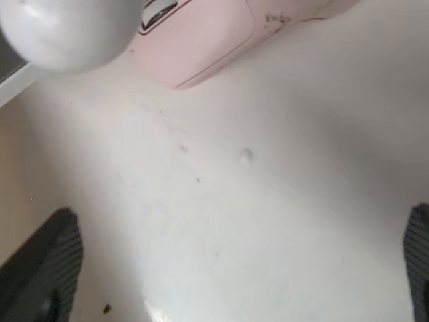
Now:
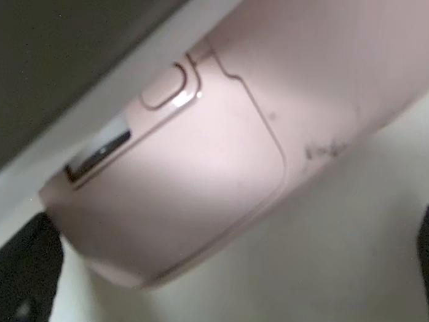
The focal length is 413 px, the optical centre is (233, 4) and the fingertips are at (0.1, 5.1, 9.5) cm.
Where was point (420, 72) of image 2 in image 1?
out of view
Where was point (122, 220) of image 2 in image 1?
[165, 50]
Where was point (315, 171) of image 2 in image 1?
[272, 30]
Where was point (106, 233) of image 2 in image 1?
[156, 59]
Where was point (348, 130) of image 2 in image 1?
[290, 9]
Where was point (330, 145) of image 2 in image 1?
[279, 16]
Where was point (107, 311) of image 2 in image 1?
[154, 106]
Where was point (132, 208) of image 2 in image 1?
[171, 43]
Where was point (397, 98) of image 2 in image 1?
out of view
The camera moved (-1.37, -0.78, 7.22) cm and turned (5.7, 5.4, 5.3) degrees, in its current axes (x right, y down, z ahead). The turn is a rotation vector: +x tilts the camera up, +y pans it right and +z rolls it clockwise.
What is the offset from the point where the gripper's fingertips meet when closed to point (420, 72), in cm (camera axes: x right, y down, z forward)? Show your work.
Match in image 1: out of view, so can't triangulate
Estimated depth ≈ 8.6 cm
Right of the camera = (x - centre x) × depth / focal length = (420 - 233) × 8.6 / 413 = 3.9 cm
Down from the camera = (y - centre y) × depth / focal length = (72 - 4) × 8.6 / 413 = 1.4 cm
Offset = (right, down, depth) - fingertips = (3.9, 1.4, 8.6) - (0.1, 5.1, 9.5) = (3.8, -3.7, -0.9) cm
Between the fingers? no
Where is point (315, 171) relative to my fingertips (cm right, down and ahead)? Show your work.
Match in image 1: (272, 30)
Lens distortion: small
Without the rotation = (272, 30) rotated by (-5.7, -5.4, -5.3) degrees = (237, 69)
Disparity in y = 69 - 171 = -102 px
Pixels from centre = 69 - 4 = 65 px
Depth = (focal length × move down - pixels from centre × move ahead) / disparity = (413 × (-0.78) - 65 × 7.22) / (-102) = (-322.14 - 469.3) / (-102) = -791.44 / (-102) = 7.8 cm
Right of the camera ≈ 1.5 cm
Down from the camera ≈ 2.9 cm
Offset = (right, down, depth) - fingertips = (1.5, 2.9, 7.8) - (0.1, 5.1, 9.5) = (1.4, -2.2, -1.7) cm
Between the fingers? no
